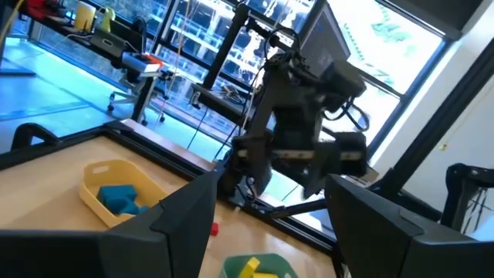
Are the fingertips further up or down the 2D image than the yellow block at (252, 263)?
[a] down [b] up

b

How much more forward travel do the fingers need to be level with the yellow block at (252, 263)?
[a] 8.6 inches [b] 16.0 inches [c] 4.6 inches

a

